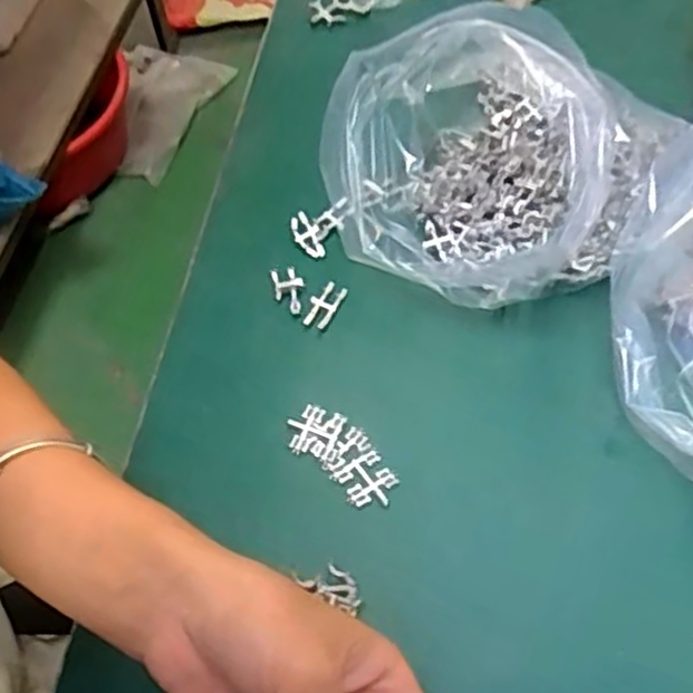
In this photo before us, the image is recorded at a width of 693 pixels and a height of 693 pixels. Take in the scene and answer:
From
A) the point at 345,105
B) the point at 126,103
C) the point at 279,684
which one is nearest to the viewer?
the point at 279,684

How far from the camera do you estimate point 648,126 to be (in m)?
0.476

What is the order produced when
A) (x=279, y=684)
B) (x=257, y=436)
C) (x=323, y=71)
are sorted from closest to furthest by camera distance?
(x=279, y=684) → (x=257, y=436) → (x=323, y=71)

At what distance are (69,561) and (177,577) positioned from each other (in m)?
0.049

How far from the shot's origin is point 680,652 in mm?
331

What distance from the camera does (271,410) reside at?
16.00 inches

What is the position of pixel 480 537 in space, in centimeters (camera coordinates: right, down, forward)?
(6.3, 9.0, 36.8)

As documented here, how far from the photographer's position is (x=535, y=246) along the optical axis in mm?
444

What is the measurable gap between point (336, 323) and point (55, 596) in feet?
0.711

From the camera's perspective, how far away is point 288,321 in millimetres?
445

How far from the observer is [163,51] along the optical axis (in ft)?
5.848

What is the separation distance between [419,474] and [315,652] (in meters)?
0.151

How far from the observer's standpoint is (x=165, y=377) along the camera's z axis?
16.53 inches

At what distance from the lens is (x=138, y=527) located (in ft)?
0.920

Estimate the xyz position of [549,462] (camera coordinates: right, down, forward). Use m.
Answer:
(0.099, 0.058, 0.388)

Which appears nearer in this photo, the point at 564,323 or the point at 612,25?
the point at 564,323

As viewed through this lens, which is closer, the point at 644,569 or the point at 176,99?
the point at 644,569

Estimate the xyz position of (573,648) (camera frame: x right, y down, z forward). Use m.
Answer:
(0.098, 0.131, 0.335)

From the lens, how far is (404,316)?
17.63 inches

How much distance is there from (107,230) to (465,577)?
1305mm

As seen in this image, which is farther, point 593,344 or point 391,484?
point 593,344

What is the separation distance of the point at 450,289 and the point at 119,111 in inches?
55.77

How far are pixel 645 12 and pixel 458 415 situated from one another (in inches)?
14.67
